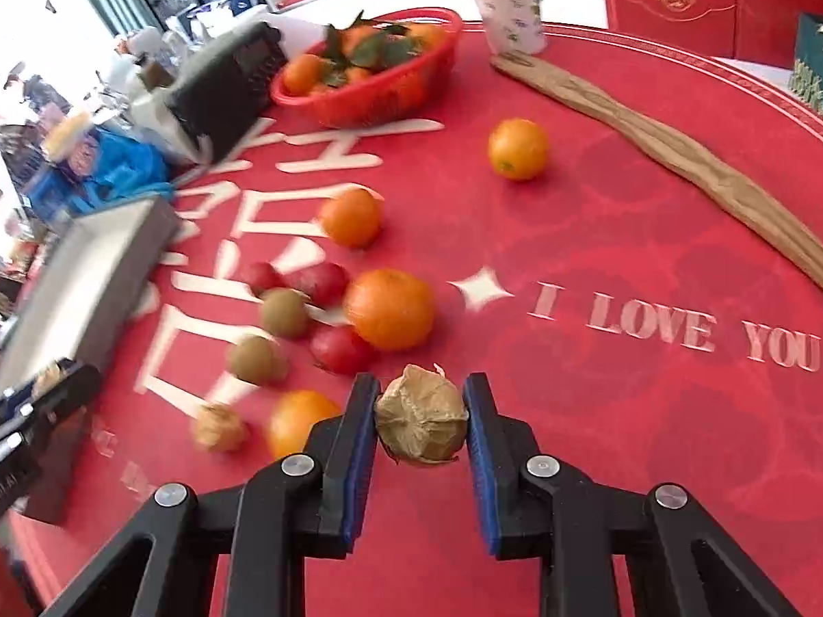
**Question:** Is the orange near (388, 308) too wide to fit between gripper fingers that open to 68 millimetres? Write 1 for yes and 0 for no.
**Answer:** 0

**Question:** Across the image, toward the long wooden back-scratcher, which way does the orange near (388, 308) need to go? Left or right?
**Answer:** Right.

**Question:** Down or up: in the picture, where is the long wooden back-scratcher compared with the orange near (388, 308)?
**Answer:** Up.

